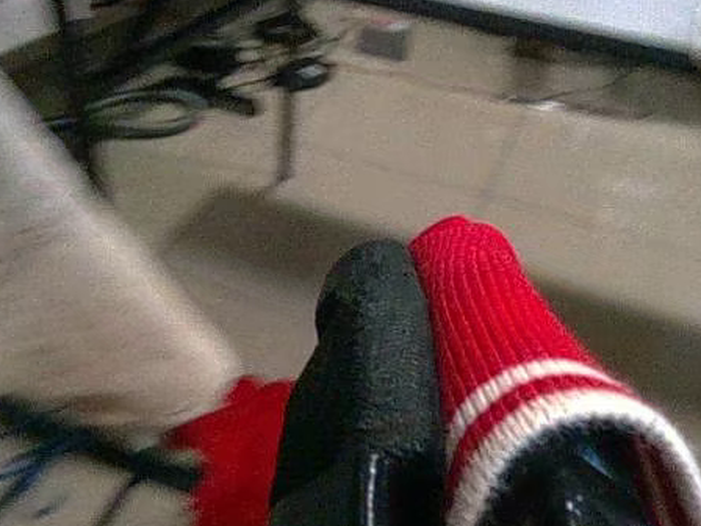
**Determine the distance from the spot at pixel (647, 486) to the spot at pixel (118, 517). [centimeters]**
~92.4 centimeters.

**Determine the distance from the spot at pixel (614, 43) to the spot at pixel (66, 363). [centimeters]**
~46.9 centimeters.

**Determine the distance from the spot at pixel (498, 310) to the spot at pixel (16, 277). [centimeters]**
~44.2 centimeters.

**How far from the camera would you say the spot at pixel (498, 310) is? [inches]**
~2.6 inches.

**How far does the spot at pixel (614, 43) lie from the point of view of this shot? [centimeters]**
~43.5 centimeters.

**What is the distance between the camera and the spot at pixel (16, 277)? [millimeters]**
~436 millimeters.

